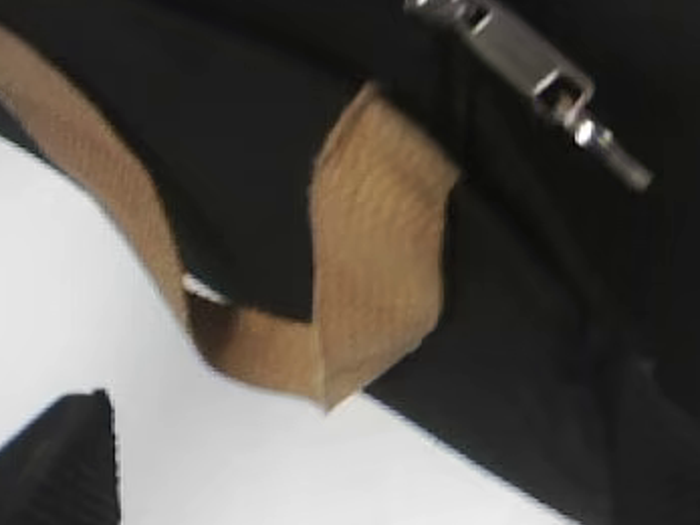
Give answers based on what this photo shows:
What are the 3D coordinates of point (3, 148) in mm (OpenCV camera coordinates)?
(-151, -50, 436)

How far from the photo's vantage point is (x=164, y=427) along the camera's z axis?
386 millimetres

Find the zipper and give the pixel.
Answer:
[505,55]

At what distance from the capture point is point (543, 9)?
293 mm

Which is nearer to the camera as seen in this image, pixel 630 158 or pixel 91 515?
pixel 91 515

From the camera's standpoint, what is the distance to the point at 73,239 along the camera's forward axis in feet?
1.36

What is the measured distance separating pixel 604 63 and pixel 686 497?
0.21 meters

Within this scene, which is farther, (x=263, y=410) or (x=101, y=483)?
(x=263, y=410)

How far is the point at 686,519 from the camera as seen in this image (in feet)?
0.32

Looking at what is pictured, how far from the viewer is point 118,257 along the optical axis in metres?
0.41

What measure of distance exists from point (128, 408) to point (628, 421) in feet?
1.01

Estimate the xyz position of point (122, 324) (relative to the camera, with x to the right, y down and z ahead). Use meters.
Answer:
(-0.091, 0.025, 0.400)

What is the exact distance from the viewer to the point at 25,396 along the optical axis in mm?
416

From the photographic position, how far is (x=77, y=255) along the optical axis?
413mm

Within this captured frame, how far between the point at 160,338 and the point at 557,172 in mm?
176

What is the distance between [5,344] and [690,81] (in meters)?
0.29

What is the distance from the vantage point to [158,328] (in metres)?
0.39
